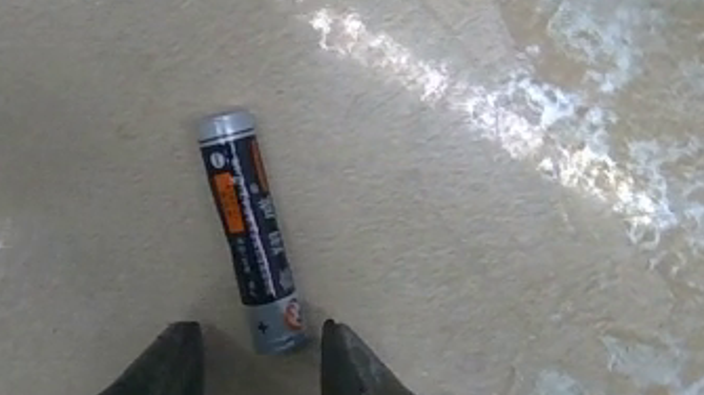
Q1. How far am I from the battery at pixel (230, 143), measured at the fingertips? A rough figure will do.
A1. 36 millimeters

